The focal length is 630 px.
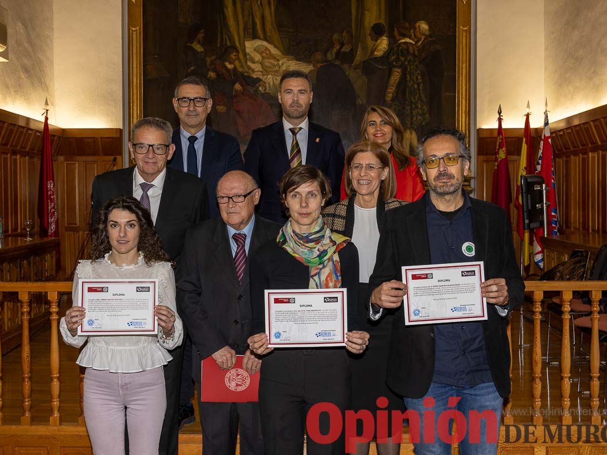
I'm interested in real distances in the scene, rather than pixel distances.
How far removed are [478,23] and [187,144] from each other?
25.8 ft

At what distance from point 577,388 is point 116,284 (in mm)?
4218

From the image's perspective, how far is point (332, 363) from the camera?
2.65 metres

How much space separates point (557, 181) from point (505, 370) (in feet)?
26.7

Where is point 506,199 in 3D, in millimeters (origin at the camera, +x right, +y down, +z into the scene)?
(3115, -433, 9646)

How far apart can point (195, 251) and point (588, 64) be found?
7.53 m

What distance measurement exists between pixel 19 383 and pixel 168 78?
18.6 feet

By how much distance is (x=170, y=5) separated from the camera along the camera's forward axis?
9.83 metres

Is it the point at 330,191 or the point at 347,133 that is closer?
the point at 330,191

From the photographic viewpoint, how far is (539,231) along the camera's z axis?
27.6ft

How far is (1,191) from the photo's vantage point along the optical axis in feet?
27.8

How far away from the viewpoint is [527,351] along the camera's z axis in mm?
6646

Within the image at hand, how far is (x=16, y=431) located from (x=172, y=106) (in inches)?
258

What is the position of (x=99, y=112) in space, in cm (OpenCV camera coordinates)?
(-333, -188, 1030)

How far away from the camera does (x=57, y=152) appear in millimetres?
10305

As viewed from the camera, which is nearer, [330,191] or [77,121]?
[330,191]

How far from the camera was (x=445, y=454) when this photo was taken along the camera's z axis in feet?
8.54

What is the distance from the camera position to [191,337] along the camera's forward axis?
308 cm

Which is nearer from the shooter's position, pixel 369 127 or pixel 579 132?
pixel 369 127

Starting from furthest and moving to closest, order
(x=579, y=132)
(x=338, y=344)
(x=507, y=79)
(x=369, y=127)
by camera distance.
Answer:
(x=507, y=79)
(x=579, y=132)
(x=369, y=127)
(x=338, y=344)

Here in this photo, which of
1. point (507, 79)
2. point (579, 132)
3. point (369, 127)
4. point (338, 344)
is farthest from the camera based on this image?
point (507, 79)

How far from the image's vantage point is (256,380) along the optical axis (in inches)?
119

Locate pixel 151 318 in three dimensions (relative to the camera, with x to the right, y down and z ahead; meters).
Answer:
(-0.69, 0.41, 2.84)
